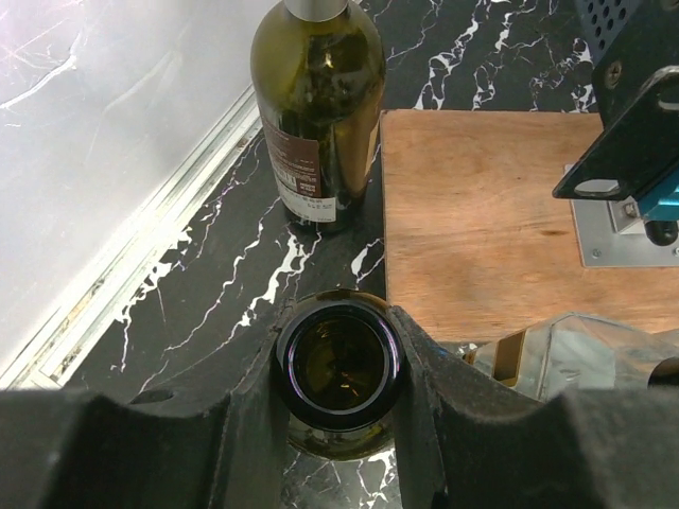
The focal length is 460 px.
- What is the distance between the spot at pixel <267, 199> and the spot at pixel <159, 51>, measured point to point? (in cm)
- 14.5 centimetres.
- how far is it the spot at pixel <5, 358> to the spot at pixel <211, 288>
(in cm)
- 18.2 centimetres.
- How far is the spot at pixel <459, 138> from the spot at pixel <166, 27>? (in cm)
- 26.4 centimetres.
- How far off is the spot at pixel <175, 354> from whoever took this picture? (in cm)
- 37.5 centimetres.
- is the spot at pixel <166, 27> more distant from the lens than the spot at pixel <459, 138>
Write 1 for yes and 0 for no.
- 0
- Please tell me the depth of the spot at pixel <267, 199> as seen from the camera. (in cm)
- 42.0 centimetres.
